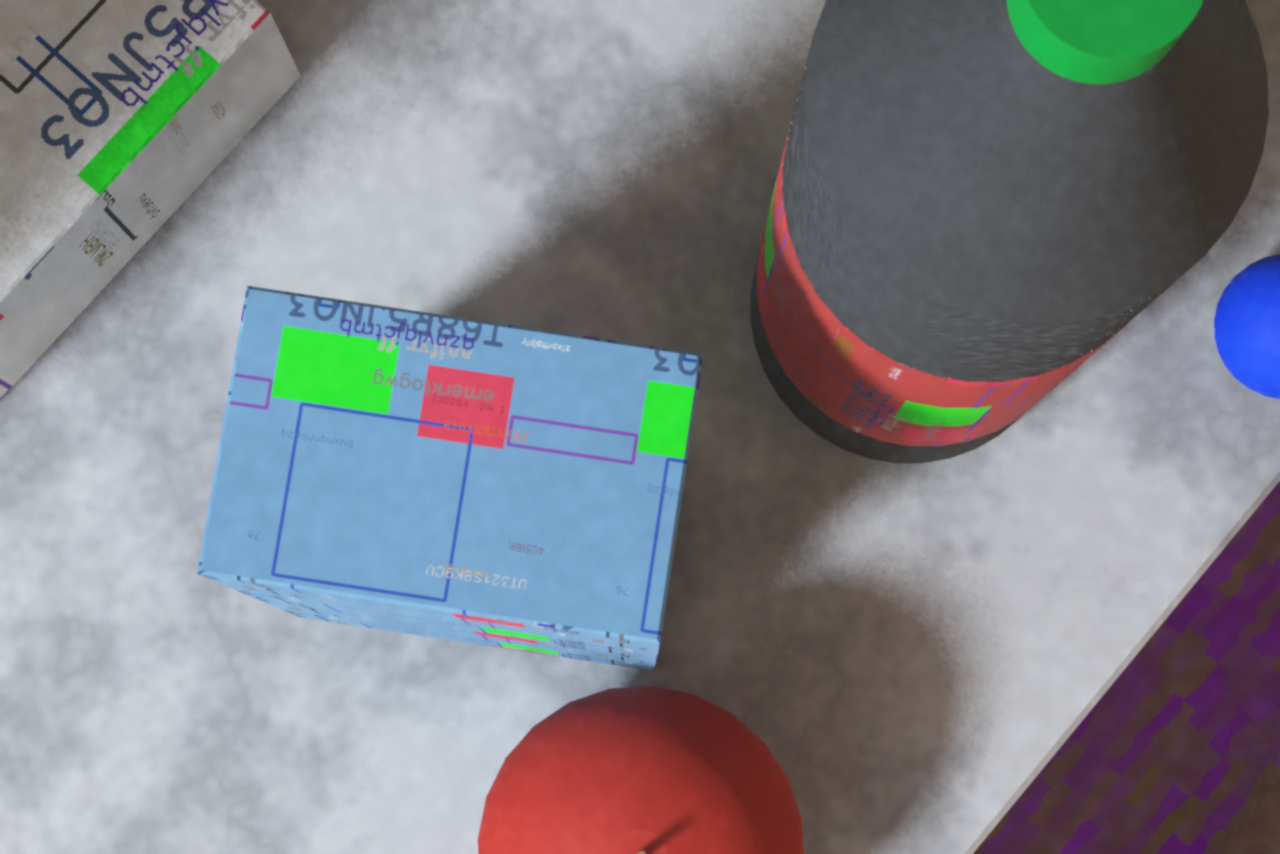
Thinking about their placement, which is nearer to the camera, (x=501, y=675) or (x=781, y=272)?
(x=781, y=272)

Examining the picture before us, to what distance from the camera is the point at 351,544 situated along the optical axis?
1.768ft

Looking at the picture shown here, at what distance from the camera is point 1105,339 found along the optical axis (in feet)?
1.779

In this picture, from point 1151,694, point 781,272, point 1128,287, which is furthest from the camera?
point 1151,694

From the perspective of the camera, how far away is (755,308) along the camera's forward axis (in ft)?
2.264

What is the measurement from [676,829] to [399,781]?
0.351 ft

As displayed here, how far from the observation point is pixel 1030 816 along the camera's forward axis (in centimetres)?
153.5

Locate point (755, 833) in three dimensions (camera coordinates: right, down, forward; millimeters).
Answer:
(28, 100, 630)

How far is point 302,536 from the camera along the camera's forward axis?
53.9 centimetres

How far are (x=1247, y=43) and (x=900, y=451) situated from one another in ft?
0.746

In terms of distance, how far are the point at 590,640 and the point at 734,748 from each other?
8.3 centimetres

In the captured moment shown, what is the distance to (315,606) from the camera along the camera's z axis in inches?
24.20

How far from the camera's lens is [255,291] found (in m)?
0.546

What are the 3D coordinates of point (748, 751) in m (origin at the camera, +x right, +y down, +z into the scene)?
(0.027, 0.081, 0.643)

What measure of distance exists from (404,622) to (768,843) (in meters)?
0.105

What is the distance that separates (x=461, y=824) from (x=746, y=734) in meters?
0.094

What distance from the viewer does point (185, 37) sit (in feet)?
2.169

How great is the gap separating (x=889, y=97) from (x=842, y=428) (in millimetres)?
225

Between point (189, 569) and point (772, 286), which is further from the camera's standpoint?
point (189, 569)

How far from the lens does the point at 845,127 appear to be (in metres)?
0.475

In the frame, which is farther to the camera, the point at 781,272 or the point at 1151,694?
the point at 1151,694

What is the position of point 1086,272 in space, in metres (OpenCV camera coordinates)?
(0.082, -0.028, 0.469)

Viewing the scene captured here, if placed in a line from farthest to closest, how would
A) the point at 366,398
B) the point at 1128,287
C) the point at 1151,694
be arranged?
the point at 1151,694
the point at 366,398
the point at 1128,287
